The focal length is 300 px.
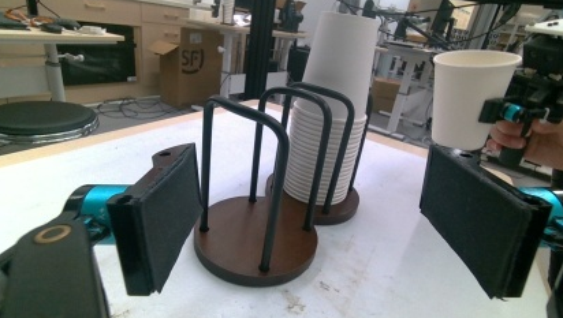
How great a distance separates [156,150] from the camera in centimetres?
39.9

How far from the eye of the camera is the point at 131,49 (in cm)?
236.4

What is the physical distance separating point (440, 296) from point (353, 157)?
14.1 centimetres

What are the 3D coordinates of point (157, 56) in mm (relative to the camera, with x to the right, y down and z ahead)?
(-1067, -886, 2545)

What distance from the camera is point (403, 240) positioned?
295 mm

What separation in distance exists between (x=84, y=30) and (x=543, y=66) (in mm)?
1608

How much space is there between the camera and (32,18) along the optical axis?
4.264 ft

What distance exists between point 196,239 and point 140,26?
102.76 inches

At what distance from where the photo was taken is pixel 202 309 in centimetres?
19.3

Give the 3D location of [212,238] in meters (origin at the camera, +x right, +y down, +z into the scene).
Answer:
(-0.056, 0.064, 0.240)

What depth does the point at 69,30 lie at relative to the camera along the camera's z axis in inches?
50.33

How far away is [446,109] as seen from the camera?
0.31 metres

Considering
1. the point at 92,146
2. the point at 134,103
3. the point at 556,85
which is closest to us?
the point at 556,85

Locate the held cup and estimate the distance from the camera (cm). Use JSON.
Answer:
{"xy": [469, 97], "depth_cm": 29.0}

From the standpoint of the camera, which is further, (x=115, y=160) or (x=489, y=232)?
(x=115, y=160)

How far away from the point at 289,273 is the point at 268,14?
1.34m

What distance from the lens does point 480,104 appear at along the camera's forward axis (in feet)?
0.95

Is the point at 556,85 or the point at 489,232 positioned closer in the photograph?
the point at 489,232
